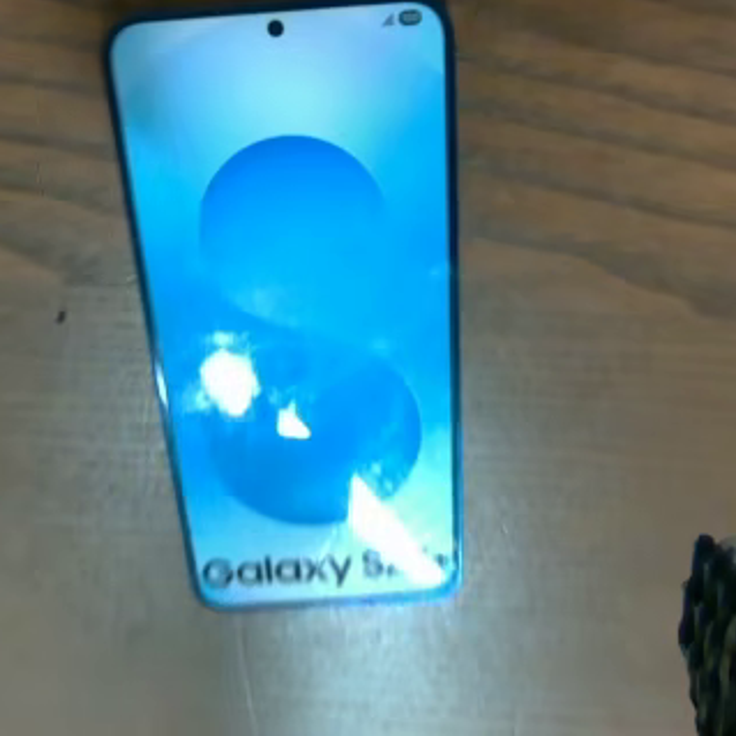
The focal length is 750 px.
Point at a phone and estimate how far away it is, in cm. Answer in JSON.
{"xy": [280, 102], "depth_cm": 16.1}
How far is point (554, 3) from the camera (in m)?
0.17
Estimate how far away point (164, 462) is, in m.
0.20
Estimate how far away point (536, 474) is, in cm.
20.8
